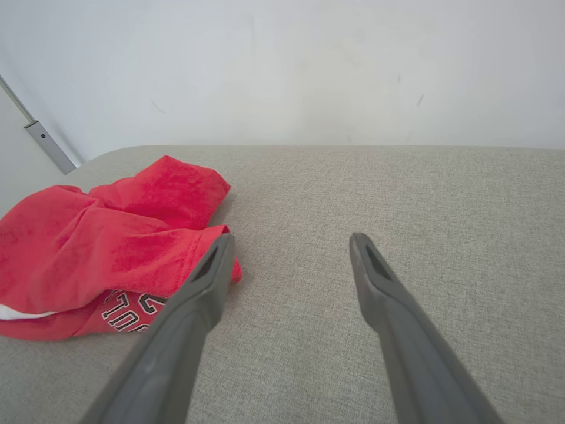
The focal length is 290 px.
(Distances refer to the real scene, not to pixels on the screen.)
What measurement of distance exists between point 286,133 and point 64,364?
1.488 feet

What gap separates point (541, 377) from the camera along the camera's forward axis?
0.13 meters

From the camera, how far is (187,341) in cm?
6.8

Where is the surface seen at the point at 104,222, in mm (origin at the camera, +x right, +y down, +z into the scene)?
(-120, 7, 200)

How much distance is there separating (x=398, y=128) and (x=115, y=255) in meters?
0.42

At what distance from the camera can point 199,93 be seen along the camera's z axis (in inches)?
22.36

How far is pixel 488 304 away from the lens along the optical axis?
0.16 metres

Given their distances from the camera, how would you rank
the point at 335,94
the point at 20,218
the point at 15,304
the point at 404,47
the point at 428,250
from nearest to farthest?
the point at 428,250
the point at 15,304
the point at 20,218
the point at 404,47
the point at 335,94

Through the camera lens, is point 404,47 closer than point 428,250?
No

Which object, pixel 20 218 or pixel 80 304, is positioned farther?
pixel 20 218

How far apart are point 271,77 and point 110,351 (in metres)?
0.44

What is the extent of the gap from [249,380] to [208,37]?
1.678 ft

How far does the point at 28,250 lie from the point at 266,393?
23.8cm

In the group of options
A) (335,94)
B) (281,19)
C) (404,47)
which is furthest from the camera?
(335,94)

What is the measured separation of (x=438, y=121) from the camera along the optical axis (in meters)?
0.41

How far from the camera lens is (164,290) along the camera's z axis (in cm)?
18.3

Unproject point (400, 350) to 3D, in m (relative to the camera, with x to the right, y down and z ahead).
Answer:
(0.028, 0.033, 0.067)

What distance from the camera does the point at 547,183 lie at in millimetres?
221

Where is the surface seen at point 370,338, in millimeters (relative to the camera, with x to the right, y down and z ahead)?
(50, 73, 162)

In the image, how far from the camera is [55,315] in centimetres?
21.3

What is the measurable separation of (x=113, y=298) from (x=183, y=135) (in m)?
0.54

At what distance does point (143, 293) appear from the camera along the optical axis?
0.627ft
